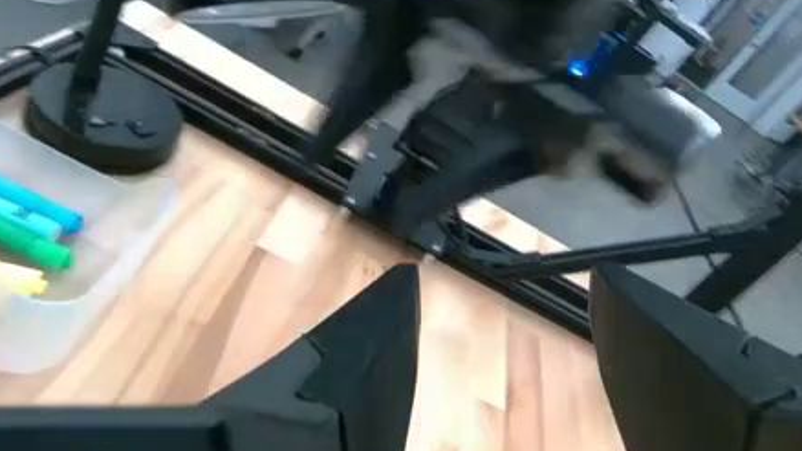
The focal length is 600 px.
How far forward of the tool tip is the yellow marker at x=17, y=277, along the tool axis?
around 25.3 centimetres
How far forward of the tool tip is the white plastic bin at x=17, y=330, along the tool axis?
around 22.5 centimetres
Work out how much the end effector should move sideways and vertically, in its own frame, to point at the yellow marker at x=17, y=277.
30.5 centimetres left / 13.4 centimetres down
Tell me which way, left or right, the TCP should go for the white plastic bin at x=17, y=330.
left
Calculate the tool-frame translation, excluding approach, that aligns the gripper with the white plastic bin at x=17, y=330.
29.1 centimetres left / 15.7 centimetres down
